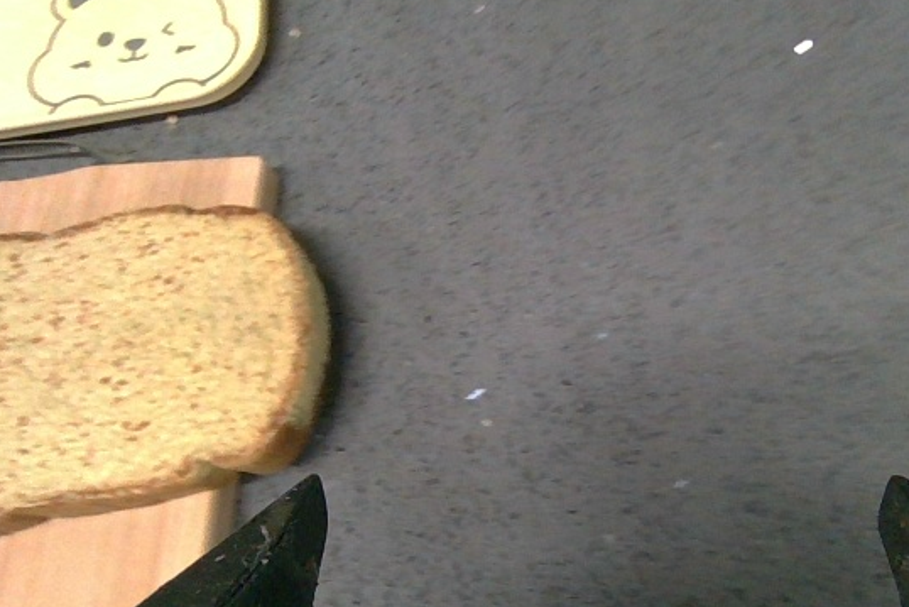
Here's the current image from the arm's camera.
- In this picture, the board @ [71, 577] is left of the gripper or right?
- It's left for the board @ [71, 577].
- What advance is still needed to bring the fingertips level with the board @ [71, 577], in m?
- Estimated 0.073 m.
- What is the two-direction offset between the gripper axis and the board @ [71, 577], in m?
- Shift 0.159 m left and 0.104 m down.
